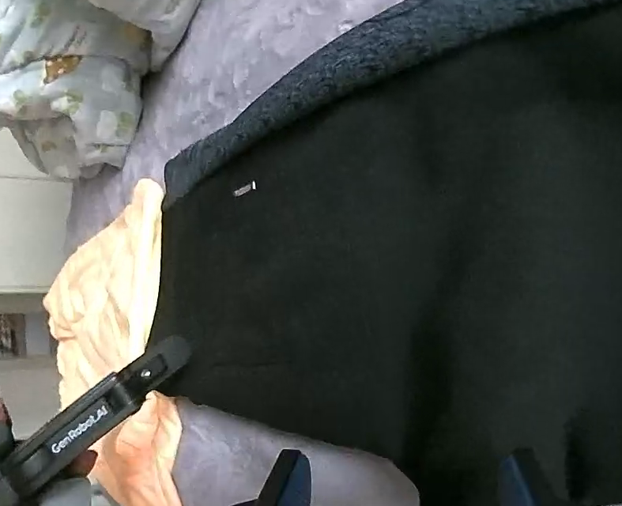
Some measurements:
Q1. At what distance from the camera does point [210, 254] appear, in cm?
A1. ~33 centimetres

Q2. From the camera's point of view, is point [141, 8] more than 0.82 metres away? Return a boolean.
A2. false

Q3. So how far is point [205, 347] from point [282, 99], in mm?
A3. ~167 millimetres

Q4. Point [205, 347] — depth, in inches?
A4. ~13 inches

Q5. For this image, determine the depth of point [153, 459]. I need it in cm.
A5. ~38 centimetres

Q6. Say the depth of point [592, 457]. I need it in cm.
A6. ~13 centimetres

